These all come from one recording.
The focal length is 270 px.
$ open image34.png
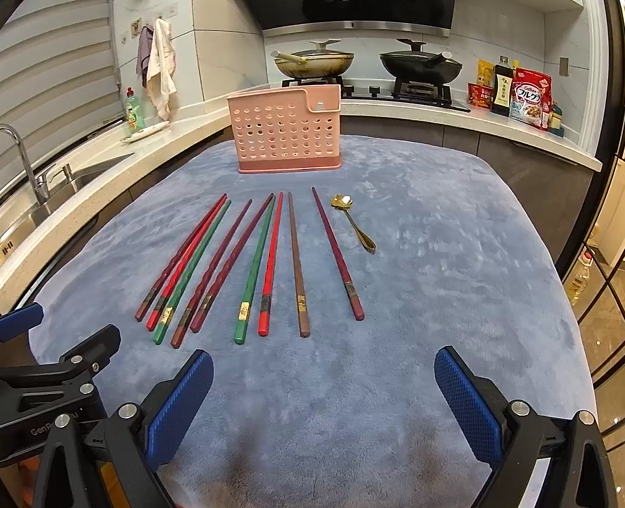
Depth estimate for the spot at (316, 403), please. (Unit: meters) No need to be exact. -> 0.17 m
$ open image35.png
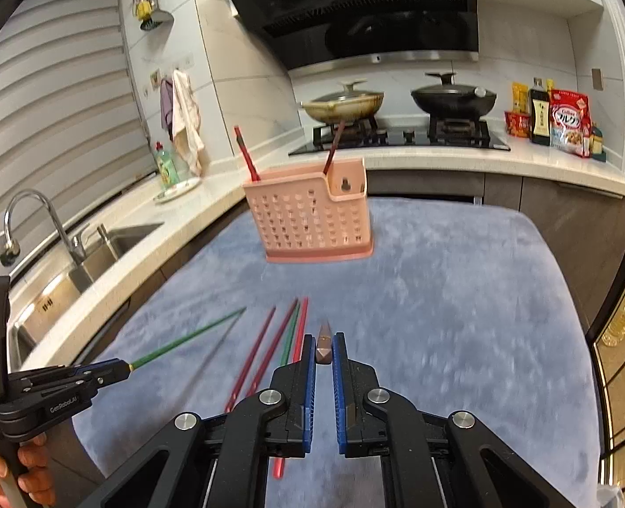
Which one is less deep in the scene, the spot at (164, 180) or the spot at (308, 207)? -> the spot at (308, 207)
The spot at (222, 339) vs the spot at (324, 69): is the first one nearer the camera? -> yep
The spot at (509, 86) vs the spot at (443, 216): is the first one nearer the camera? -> nope
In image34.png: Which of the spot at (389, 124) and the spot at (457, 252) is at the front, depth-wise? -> the spot at (457, 252)
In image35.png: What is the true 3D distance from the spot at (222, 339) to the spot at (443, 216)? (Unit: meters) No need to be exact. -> 0.45 m
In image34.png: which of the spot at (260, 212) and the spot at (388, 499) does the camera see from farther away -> the spot at (260, 212)
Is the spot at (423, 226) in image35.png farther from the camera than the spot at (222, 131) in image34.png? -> nope
